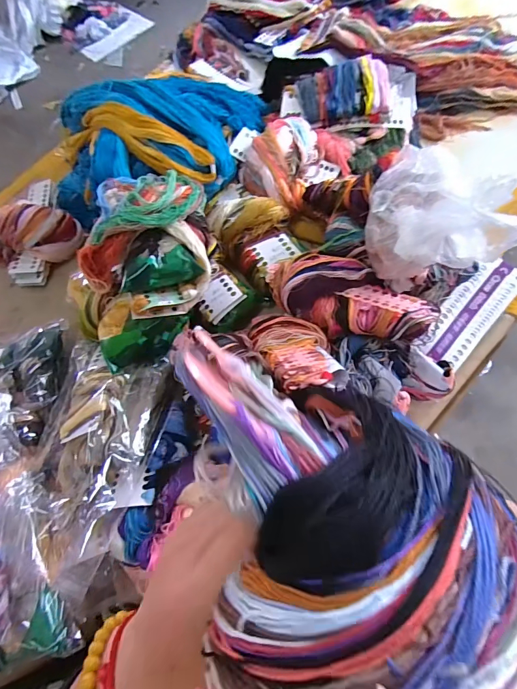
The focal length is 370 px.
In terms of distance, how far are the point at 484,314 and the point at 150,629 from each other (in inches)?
27.32

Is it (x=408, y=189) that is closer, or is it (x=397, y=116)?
(x=408, y=189)

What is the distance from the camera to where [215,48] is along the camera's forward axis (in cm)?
117.9

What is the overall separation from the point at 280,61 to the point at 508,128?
0.580 metres

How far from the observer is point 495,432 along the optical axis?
4.070 ft

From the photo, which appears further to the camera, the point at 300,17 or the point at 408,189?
the point at 300,17

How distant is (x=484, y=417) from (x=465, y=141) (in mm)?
868

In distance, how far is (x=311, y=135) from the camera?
0.817m

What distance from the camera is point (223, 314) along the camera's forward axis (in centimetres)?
72.3

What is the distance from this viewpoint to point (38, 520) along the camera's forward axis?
592 millimetres

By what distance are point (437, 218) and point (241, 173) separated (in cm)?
49.9

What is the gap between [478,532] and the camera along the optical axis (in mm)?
123

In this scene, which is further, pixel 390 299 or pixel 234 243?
pixel 234 243

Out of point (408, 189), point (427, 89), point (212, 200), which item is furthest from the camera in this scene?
point (427, 89)

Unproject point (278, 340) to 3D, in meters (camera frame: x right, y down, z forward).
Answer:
(0.032, -0.007, 0.600)

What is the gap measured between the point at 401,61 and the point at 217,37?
0.671 metres

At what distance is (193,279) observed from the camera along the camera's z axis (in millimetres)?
656

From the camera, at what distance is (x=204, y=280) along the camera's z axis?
0.640 meters

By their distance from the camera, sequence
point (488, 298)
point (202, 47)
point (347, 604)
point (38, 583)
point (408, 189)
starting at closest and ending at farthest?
point (347, 604), point (408, 189), point (38, 583), point (488, 298), point (202, 47)

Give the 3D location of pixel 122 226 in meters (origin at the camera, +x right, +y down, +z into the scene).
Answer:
(-0.225, -0.195, 0.616)

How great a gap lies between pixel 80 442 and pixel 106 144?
0.568 meters

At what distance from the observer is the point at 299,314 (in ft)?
2.071

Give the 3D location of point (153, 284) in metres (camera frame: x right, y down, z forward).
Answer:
(-0.177, -0.101, 0.624)
